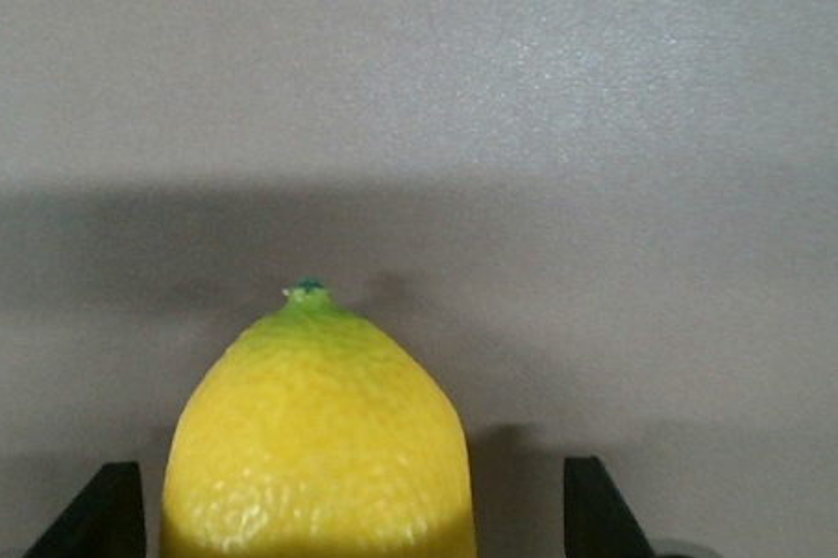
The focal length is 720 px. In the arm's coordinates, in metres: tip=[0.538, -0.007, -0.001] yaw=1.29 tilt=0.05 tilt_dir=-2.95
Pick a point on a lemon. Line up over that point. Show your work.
Lemon: at (317, 529)
Where the gripper would land: (354, 470)
Error right in the image ≈ -0.001 m
Error up in the image ≈ 0.012 m (measured parallel to the ground, though from here the point appears below the landing spot)
Image right, in the arm's axes = (cos(yaw), sin(yaw)) = (cos(1.29), sin(1.29)) = (0.277, 0.961)
Image up, in the arm's axes = (-sin(yaw), cos(yaw)) = (-0.961, 0.277)
Move = error right × image right + error up × image up = -0.001 × (0.277, 0.961) + 0.012 × (-0.961, 0.277) = (-0.012, 0.002) m
New position = tip + move = (0.538, -0.007) + (-0.012, 0.002) = (0.526, -0.005) m
Distance to move = √((-0.012)² + 0.002²) = 0.012 m
Lined up to begin with (within 0.02 m)? 0.012 < 0.02, so yes
